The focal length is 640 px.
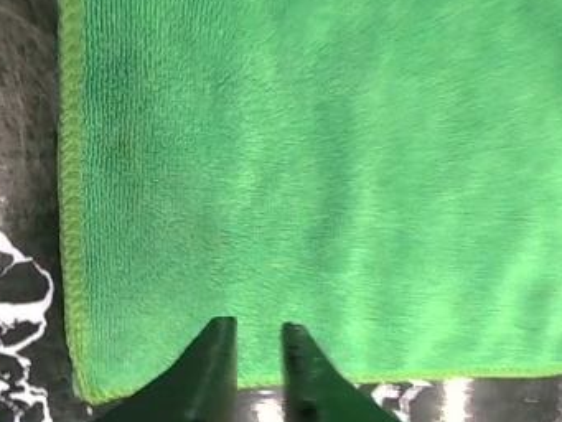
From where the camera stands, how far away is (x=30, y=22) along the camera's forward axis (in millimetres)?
154

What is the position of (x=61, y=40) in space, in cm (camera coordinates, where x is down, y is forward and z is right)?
(-4.1, 15.7, -5.3)

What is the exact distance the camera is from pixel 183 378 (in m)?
0.104

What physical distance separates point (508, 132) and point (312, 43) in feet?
0.224

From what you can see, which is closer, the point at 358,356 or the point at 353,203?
the point at 353,203

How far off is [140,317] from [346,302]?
6.5 cm

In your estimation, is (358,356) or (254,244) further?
(358,356)

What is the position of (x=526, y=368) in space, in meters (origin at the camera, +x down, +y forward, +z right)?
(0.059, 0.237, 0.092)

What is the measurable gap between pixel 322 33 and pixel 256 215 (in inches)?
2.07

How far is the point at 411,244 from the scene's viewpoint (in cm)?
20.2

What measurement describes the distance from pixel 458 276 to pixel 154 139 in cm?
10.9

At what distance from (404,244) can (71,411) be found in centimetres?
11.6

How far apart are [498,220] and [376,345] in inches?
2.24

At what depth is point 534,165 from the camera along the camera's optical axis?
0.205 meters

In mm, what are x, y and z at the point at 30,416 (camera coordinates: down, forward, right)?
(62, 189, -76)

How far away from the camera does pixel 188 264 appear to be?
0.610 feet

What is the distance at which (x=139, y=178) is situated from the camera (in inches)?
6.82

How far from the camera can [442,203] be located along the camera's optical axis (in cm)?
20.0

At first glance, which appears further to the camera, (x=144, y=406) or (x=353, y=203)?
(x=353, y=203)

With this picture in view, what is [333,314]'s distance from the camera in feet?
0.671

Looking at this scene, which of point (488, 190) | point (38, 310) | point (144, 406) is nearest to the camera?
point (144, 406)

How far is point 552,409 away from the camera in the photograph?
0.252 m

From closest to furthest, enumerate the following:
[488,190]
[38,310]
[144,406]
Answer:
[144,406] < [38,310] < [488,190]
